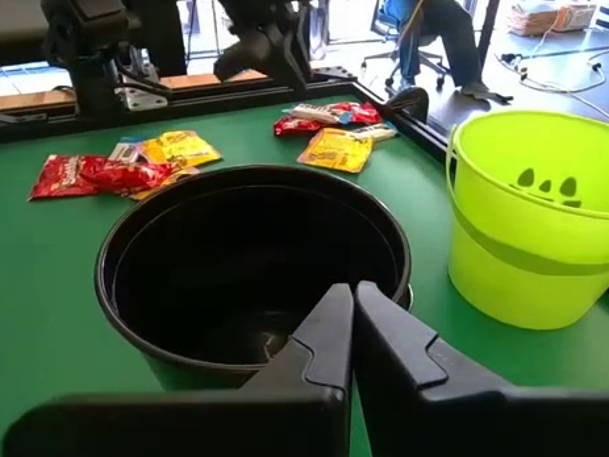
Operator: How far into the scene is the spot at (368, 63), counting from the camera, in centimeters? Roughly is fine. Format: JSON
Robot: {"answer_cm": 337}
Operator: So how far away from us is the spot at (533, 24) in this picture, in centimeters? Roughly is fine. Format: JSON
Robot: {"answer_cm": 421}
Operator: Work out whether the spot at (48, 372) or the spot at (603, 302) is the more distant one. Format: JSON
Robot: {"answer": "spot at (603, 302)"}
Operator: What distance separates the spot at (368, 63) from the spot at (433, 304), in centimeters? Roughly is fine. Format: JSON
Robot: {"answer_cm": 336}
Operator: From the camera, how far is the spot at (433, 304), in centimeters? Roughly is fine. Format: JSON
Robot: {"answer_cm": 33}
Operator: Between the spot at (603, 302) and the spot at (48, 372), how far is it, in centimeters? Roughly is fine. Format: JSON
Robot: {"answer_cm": 41}
